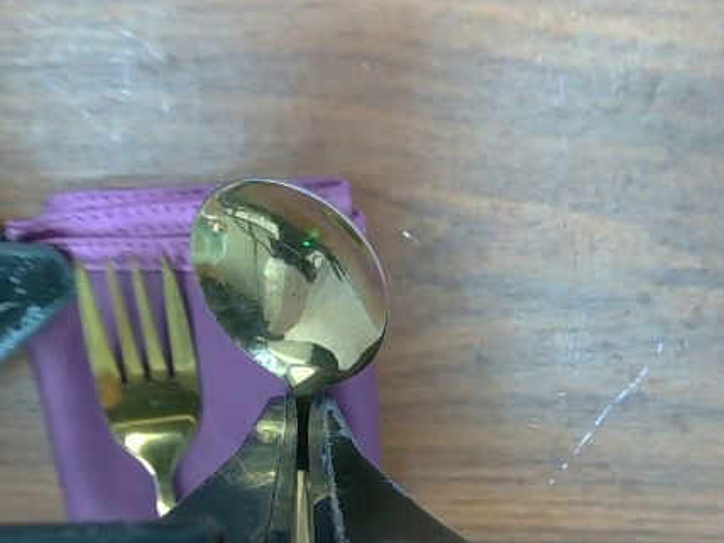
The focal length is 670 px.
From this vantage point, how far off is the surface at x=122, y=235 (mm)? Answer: 148mm
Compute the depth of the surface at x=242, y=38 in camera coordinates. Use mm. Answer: 148mm
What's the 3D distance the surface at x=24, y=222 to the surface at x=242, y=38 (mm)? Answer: 64mm
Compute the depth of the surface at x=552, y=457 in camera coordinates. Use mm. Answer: 170mm
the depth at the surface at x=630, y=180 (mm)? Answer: 154mm
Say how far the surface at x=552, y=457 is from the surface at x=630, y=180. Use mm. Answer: 70mm
